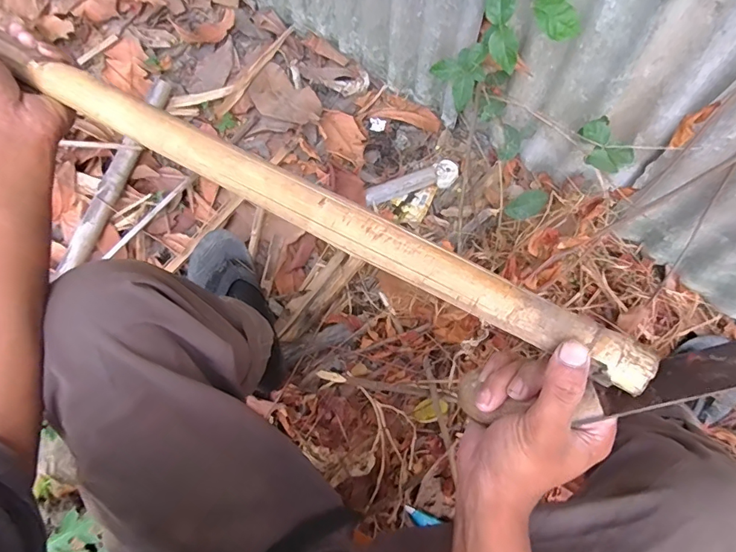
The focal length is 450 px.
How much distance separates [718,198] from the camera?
0.67 meters

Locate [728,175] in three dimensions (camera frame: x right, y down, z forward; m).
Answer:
(0.509, -0.142, 0.641)

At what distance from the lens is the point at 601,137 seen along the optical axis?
656mm

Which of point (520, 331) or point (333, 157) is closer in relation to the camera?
point (520, 331)

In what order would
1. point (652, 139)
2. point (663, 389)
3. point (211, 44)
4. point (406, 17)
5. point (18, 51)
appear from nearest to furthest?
point (663, 389) < point (18, 51) < point (652, 139) < point (406, 17) < point (211, 44)

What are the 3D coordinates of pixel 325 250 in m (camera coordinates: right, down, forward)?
(-0.082, -0.049, 0.870)

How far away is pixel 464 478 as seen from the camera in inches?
11.96

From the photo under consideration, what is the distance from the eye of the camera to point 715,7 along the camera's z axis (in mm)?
549

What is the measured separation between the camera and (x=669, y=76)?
2.093 feet

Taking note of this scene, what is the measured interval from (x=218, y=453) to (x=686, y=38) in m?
0.74

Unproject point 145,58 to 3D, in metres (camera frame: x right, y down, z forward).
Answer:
(-0.526, -0.513, 1.071)

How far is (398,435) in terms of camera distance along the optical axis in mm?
768

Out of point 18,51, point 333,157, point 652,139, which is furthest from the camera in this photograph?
point 333,157

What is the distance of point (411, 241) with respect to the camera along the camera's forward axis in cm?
29.4

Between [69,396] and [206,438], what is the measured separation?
0.363 ft

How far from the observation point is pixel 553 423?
0.26 metres

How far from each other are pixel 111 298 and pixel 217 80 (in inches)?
34.25

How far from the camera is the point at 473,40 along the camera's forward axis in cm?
74.3

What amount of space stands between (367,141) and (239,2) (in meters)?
0.54

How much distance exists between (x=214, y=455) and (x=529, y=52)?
729mm

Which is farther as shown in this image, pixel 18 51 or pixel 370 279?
pixel 370 279

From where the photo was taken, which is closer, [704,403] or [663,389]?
[663,389]

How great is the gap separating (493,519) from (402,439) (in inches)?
19.37
